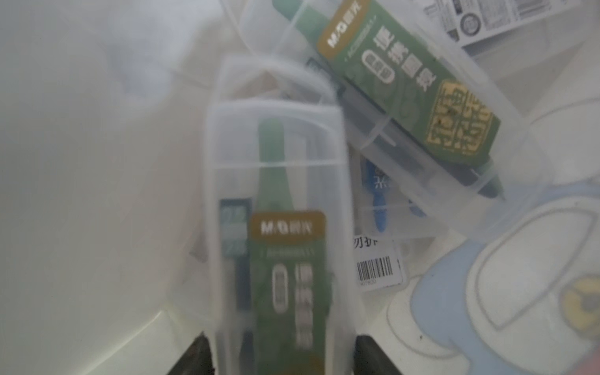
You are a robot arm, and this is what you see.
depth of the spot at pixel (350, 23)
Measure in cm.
The camera is 10.5 cm from the spot at pixel (350, 23).
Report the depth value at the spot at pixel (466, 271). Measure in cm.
Roughly 14.9 cm.
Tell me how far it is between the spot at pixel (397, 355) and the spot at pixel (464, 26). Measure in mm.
Best guess: 168 mm.
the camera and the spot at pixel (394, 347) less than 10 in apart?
Yes
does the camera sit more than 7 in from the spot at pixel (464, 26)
No
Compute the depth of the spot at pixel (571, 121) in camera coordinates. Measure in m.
Roughly 0.135 m.
